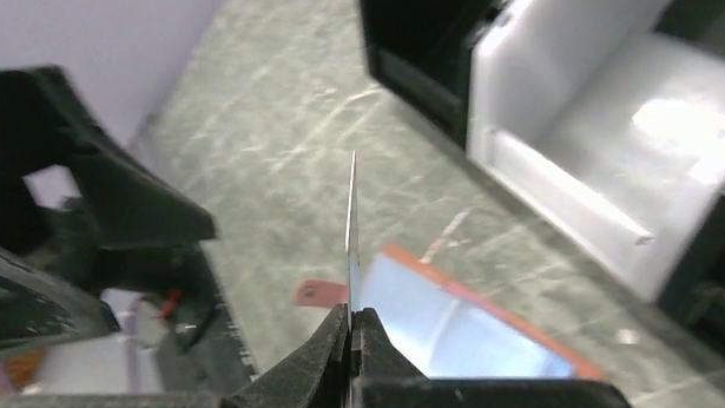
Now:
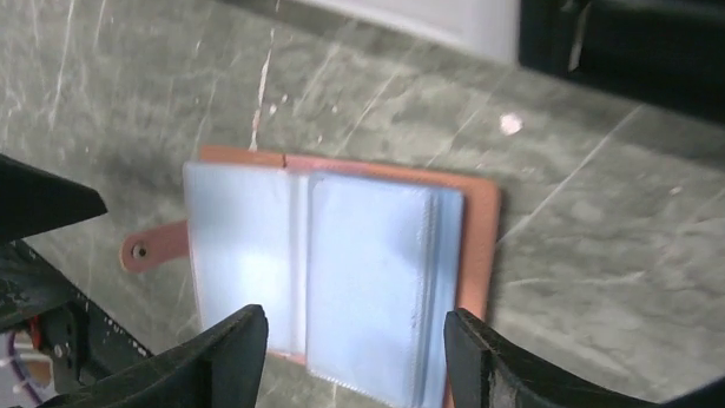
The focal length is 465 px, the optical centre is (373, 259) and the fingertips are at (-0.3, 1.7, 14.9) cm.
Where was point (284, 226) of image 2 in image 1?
[427, 325]
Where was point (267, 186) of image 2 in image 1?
[426, 292]
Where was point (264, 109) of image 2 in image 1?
[447, 240]
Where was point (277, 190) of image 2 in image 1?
[432, 298]
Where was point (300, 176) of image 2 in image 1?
[454, 297]
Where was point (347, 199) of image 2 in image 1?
[482, 329]
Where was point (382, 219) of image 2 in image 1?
[502, 355]
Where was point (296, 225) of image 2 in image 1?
[434, 327]
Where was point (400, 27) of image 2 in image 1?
[573, 239]
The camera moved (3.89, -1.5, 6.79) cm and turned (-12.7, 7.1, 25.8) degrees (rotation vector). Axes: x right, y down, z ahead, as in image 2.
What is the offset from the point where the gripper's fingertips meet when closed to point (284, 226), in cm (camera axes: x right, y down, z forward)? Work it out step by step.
Match in image 1: (427, 325)
Lens distortion: small
With the camera's turn undone = (427, 325) rotated by (12.7, -7.1, -25.8) degrees = (371, 208)
Disparity in x = 371 - 284 = 87 px
Pixels from centre = 371 - 373 = -2 px
Depth = (focal length * move right - pixels from centre * move ahead) / disparity = (465 * 3.89 - (-2) * 6.79) / 87 = (1808.85 - (-13.58)) / 87 = 1822.43 / 87 = 20.9 cm
Right of the camera = (x - centre x) * depth / focal length = (284 - 373) * 20.9 / 465 = -4.0 cm
Down from the camera = (y - centre y) * depth / focal length = (226 - 259) * 20.9 / 465 = -1.5 cm
From the fingertips = (right, down, depth) - fingertips = (-4.0, -1.5, 20.9) - (-0.3, 1.7, 14.9) = (-3.7, -3.2, 6.0) cm
Between the fingers? no
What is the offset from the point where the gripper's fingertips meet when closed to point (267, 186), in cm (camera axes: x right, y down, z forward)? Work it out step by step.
Match in image 1: (426, 292)
Lens distortion: small
With the camera's turn undone = (426, 292) rotated by (12.7, -7.1, -25.8) degrees = (356, 178)
Disparity in x = 356 - 267 = 89 px
Pixels from centre = 356 - 373 = -17 px
Depth = (focal length * move right - pixels from centre * move ahead) / disparity = (465 * 3.89 - (-17) * 6.79) / 89 = (1808.85 - (-115.43)) / 89 = 1924.28 / 89 = 21.6 cm
Right of the camera = (x - centre x) * depth / focal length = (267 - 373) * 21.6 / 465 = -4.9 cm
Down from the camera = (y - centre y) * depth / focal length = (186 - 259) * 21.6 / 465 = -3.4 cm
From the fingertips = (right, down, depth) - fingertips = (-4.9, -3.4, 21.6) - (-0.3, 1.7, 14.9) = (-4.6, -5.1, 6.7) cm
Between the fingers? no
